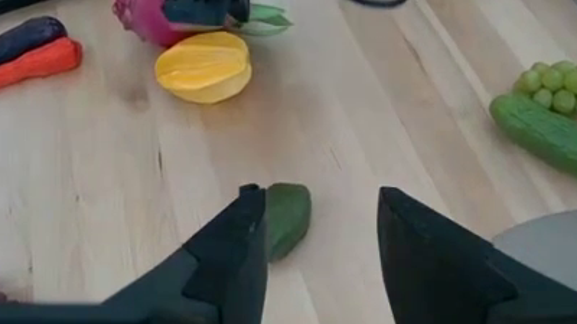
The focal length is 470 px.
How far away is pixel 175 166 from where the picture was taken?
462 millimetres

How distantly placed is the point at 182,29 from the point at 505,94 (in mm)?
315

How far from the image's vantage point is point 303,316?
39.0 cm

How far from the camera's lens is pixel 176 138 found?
475mm

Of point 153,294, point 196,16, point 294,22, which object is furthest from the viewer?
point 294,22

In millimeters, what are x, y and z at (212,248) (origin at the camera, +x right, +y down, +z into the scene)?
(-12, 14, 74)

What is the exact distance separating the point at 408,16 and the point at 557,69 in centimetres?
16.4

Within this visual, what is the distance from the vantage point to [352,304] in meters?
0.390

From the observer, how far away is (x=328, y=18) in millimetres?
530

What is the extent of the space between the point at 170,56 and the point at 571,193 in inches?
15.22

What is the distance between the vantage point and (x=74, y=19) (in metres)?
0.560

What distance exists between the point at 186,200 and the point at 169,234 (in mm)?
35

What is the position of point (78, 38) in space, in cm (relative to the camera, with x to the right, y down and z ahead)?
(-25.4, -15.0, 54.7)

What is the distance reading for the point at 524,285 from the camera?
0.065 metres

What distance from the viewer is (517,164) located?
43.3 cm

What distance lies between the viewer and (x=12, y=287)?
16.52 inches

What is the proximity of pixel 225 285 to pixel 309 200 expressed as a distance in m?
0.343

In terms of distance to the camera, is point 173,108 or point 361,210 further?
point 173,108

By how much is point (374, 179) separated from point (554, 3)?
294 mm

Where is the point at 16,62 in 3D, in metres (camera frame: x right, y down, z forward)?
(-0.308, -0.112, 0.510)

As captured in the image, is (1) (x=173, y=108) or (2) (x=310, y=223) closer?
(2) (x=310, y=223)

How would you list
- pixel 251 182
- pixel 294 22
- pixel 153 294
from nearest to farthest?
pixel 153 294, pixel 251 182, pixel 294 22

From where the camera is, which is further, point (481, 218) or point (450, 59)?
point (450, 59)
